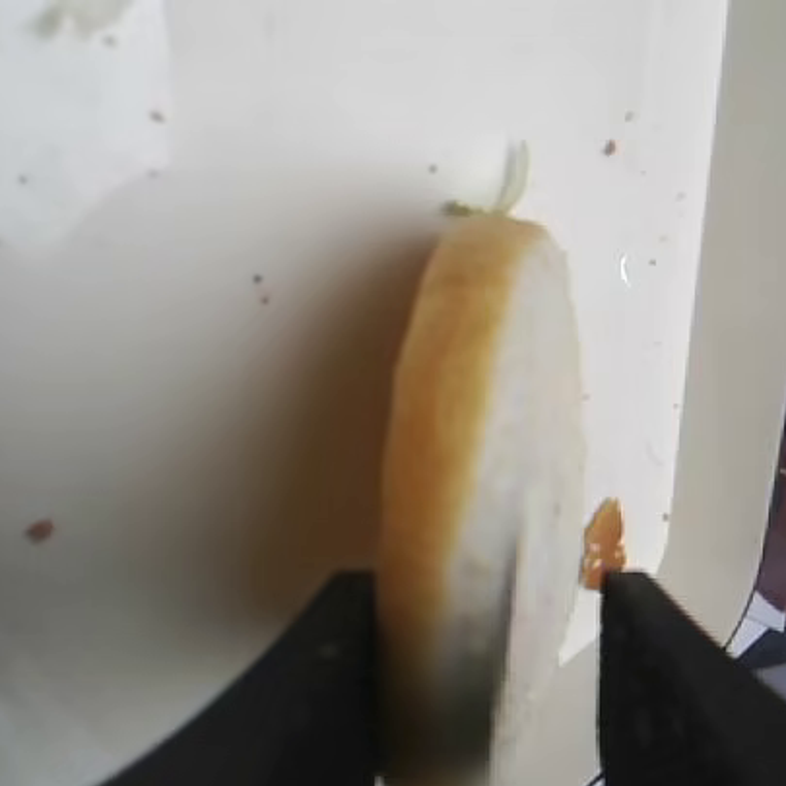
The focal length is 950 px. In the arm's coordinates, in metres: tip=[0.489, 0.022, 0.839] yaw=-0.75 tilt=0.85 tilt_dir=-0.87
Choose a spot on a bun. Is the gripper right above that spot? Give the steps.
Bun: at (474, 523)
Going straight down, the gripper lands at: (256, 506)
Offset right in the image ≈ -0.005 m (measured in the arm's xy plane; from this camera angle, the point appears right of the landing spot)
Offset up in the image ≈ 0.020 m
Image right, in the arm's axes = (cos(yaw), sin(yaw)) = (cos(-0.75), sin(-0.75)) = (0.732, -0.682)
Image up, in the arm's axes = (-sin(yaw), cos(yaw)) = (0.682, 0.732)
Move = offset right · image right + offset up · image up = -0.005 · (0.732, -0.682) + 0.020 · (0.682, 0.732) = (0.010, 0.018) m
Target = tip + move = (0.489, 0.022) + (0.010, 0.018) = (0.499, 0.040) m
Length of the move = √(0.010² + 0.018²) = 0.021 m
Lined up (within 0.02 m)? 0.021 ≥ 0.02, so no
